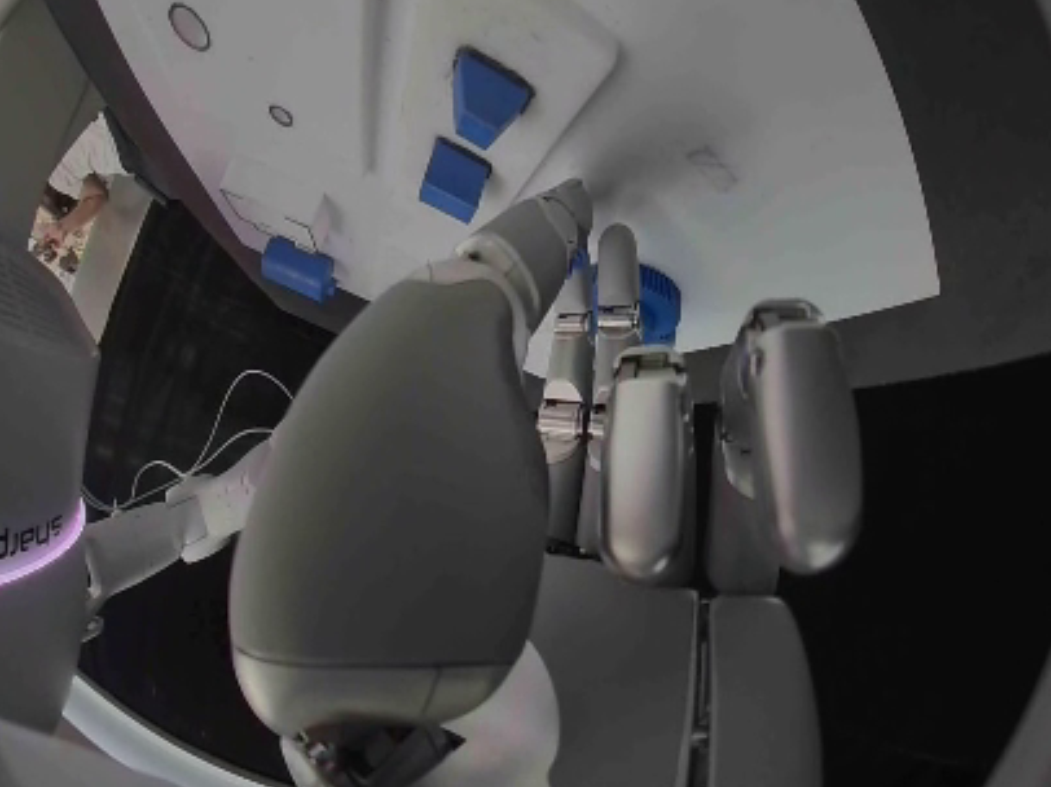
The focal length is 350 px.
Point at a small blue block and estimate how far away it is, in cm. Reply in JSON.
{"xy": [490, 94], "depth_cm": 8.4}
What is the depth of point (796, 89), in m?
0.066
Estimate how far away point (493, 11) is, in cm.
7.2
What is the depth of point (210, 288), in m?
1.192
